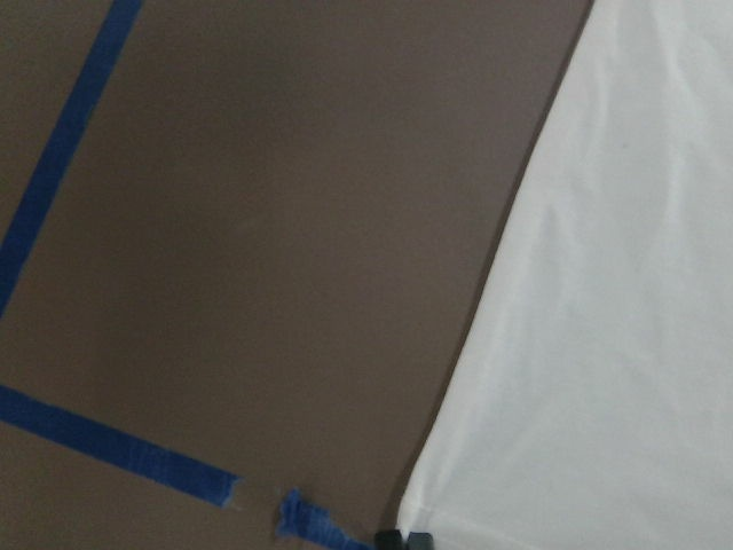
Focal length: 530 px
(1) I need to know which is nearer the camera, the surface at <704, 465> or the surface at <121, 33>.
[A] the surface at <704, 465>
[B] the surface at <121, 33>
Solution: A
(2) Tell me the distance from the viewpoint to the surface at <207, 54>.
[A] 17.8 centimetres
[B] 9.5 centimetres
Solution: A
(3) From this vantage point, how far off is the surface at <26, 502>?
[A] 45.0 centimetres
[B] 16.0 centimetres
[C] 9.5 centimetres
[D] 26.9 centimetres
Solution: B
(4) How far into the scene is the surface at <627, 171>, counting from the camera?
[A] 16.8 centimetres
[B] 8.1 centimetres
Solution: A
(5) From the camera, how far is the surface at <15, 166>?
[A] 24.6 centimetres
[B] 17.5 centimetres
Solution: B
